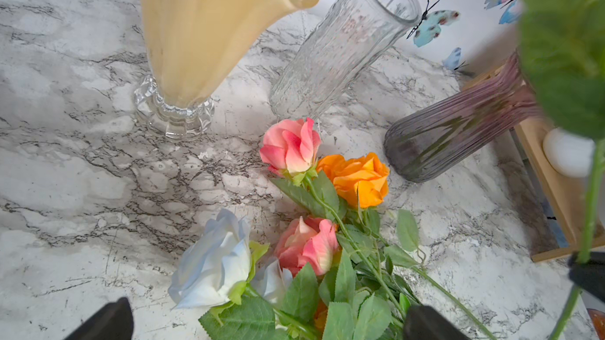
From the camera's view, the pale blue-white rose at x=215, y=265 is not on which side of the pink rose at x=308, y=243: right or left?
right
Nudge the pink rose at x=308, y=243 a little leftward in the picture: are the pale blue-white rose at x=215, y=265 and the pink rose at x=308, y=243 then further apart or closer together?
closer together
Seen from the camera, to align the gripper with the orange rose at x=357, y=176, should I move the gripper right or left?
right
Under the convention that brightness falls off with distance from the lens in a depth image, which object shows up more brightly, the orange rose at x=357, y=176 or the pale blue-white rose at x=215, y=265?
the pale blue-white rose
